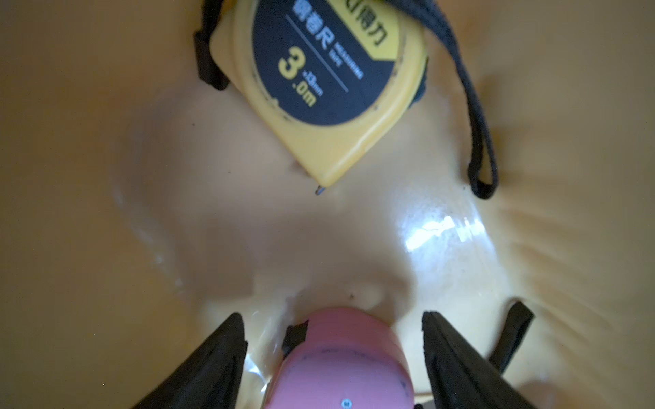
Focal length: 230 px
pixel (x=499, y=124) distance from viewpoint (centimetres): 7.7
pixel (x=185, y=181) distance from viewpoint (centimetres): 10.0
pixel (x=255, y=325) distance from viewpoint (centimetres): 11.3
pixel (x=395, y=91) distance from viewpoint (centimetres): 6.0
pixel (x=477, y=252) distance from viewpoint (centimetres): 10.0
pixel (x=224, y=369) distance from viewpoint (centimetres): 8.1
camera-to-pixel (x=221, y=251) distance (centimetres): 10.6
